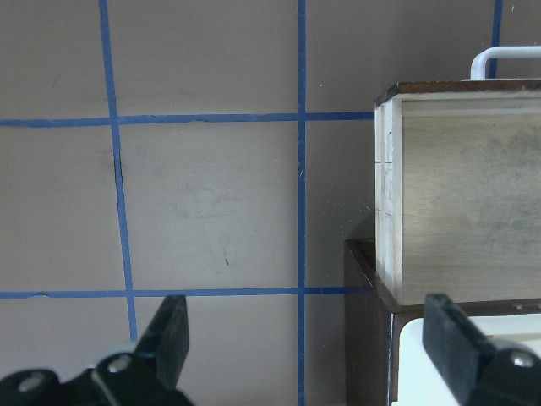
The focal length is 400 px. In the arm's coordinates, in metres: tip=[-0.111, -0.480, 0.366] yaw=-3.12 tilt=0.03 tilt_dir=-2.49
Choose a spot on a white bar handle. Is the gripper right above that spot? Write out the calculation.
White bar handle: at (499, 52)
Spot straight below the gripper: (286, 179)
Error right in the picture ≈ 0.191 m
Error up in the picture ≈ 0.130 m
Picture right, in the arm's axes = (cos(yaw), sin(yaw)) = (cos(-3.12), sin(-3.12)) = (-1.000, -0.022)
Picture up, in the arm's axes = (-sin(yaw), cos(yaw)) = (0.022, -1.000)
Move = error right × picture right + error up × picture up = 0.191 × (-1.000, -0.022) + 0.130 × (0.022, -1.000) = (-0.188, -0.134) m
Goal = tip + move = (-0.111, -0.480) + (-0.188, -0.134) = (-0.299, -0.614) m
Length of the move = √((-0.188)² + (-0.134)²) = 0.231 m
Lined up (within 0.02 m)? 0.231 ≥ 0.02, so no
